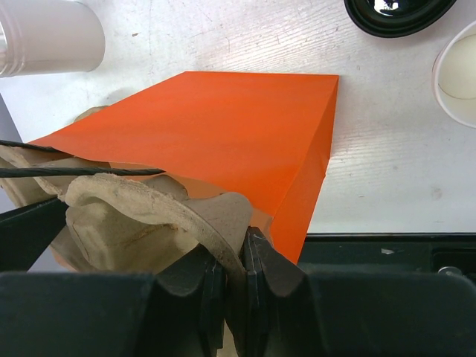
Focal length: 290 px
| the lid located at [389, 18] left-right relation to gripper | Right |
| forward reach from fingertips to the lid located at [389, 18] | 166 millimeters |
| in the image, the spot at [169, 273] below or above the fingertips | Below |
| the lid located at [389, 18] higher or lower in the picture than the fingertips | Higher |
